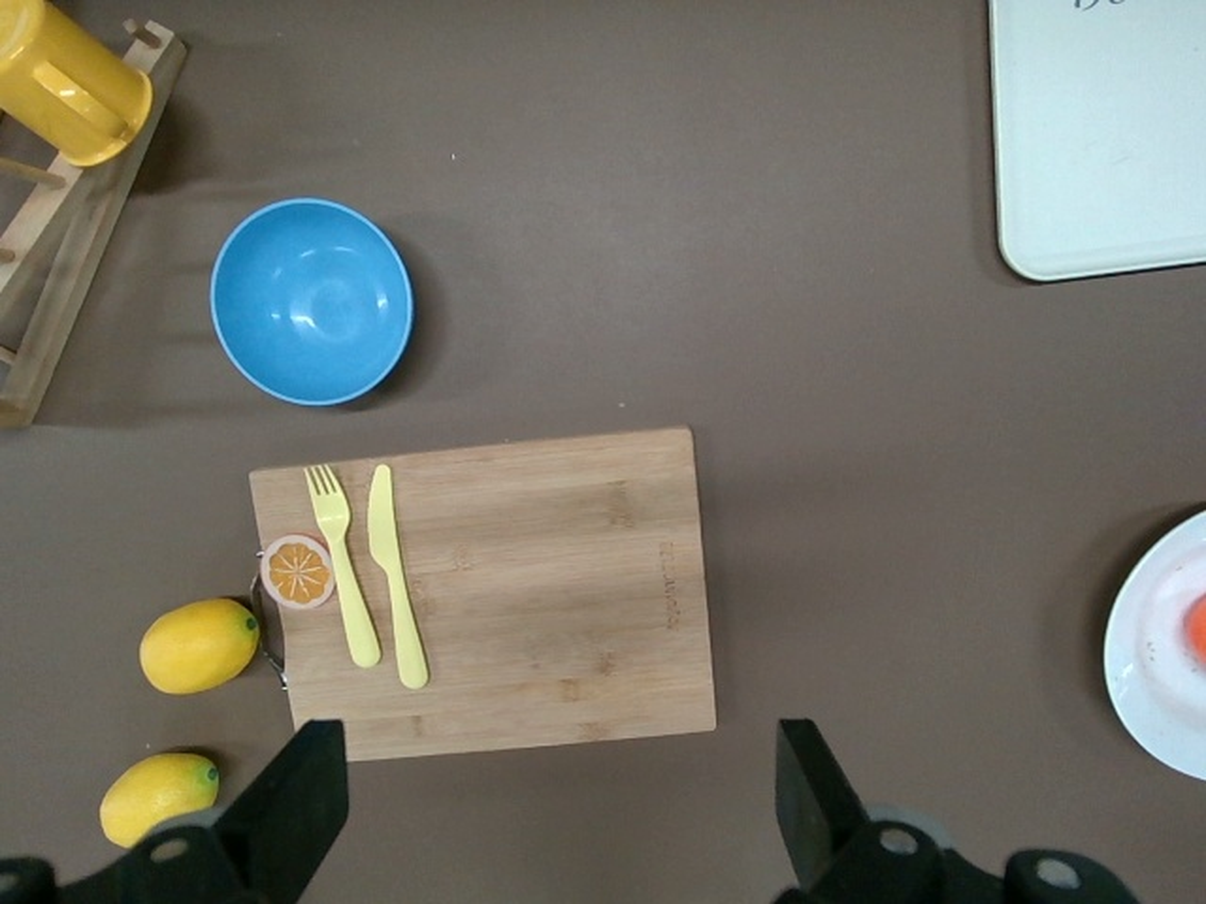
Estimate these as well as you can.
**Suppose someone pokes the orange at pixel <294, 565> so it slides left in the picture; does it go away from the centre or toward the centre of the frame?**
Away from the centre.

**If this image were split down the middle into two tiles, which tile would lack the orange at pixel <294, 565>, left or right?**
Right.

